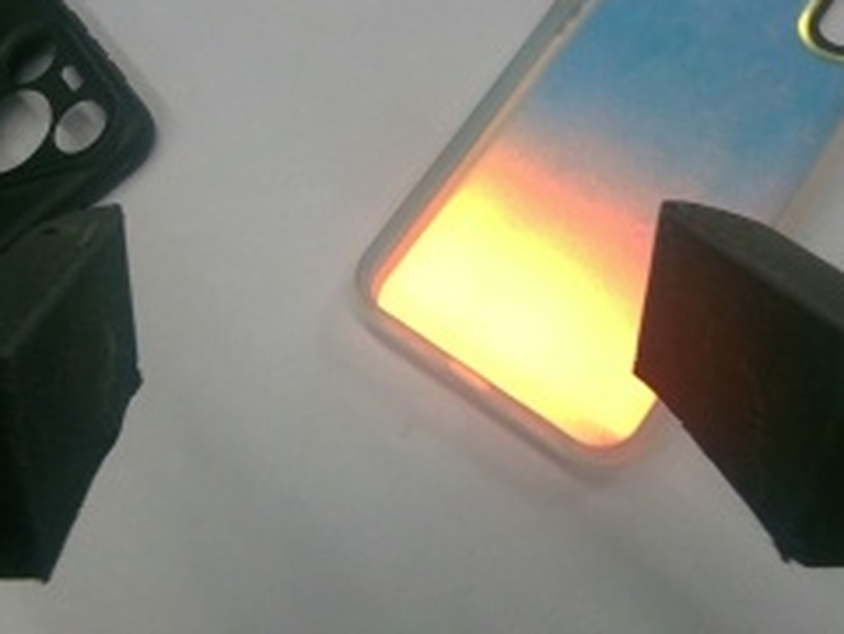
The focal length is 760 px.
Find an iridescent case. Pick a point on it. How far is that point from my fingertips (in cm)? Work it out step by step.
Where the fingertips would meet: pixel (395, 313), depth ≈ 11.2 cm
Iridescent case: pixel (705, 61), depth ≈ 18.5 cm
Ahead = object depth - fingertip depth = 18.5 - 11.2 = 7.3 cm
Right of the fingertips ≈ 8.1 cm
Down from the fingertips ≈ -5.7 cm
Distance = √(ahead² + right² + down²) = √(7.3² + 8.1² + (-5.7)²) = 12.3 cm
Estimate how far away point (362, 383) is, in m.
0.179
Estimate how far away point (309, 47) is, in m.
0.221
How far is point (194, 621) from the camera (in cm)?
16.9
